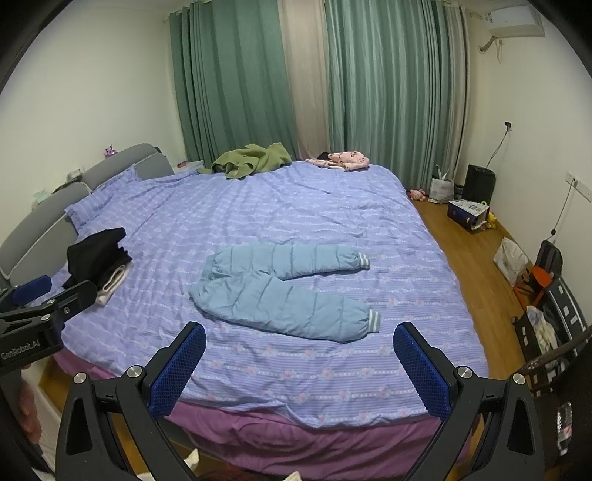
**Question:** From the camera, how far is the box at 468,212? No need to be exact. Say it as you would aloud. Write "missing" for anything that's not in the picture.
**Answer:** One hundred seventy centimetres

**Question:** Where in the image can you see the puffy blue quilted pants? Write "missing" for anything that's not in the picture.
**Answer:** 284,291

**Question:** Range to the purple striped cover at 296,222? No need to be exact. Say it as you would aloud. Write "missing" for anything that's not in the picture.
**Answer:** Ninety-one centimetres

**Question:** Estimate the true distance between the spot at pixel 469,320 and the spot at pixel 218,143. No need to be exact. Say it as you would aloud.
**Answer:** Two hundred seventy-two centimetres

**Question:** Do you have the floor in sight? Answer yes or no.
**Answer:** Yes

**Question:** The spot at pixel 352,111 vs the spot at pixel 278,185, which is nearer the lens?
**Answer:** The spot at pixel 278,185

